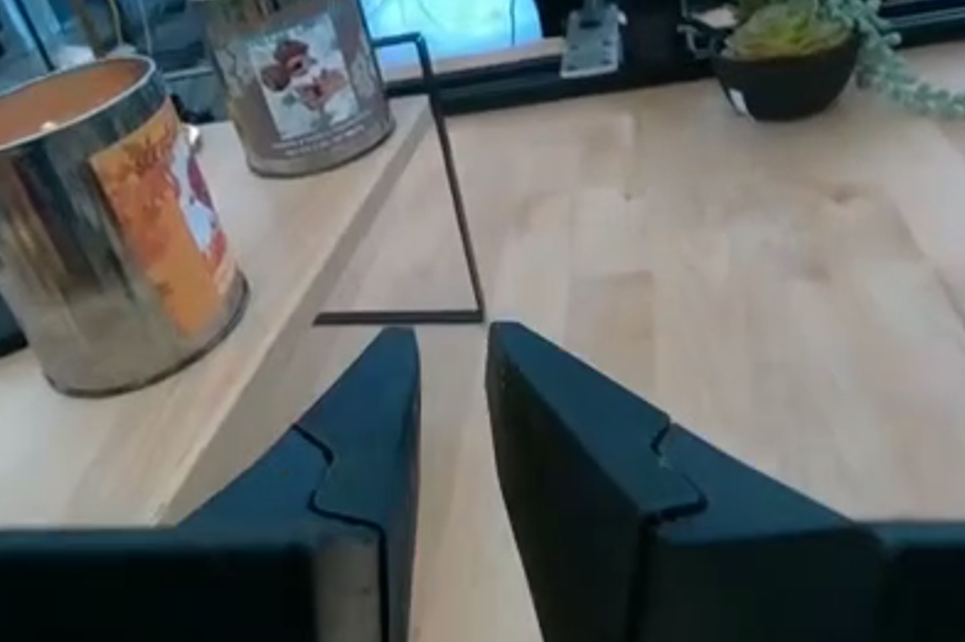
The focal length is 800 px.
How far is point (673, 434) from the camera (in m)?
0.07
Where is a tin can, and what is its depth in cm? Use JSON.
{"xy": [62, 163], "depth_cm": 21.6}
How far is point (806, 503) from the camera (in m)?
0.06
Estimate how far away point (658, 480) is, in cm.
6.3
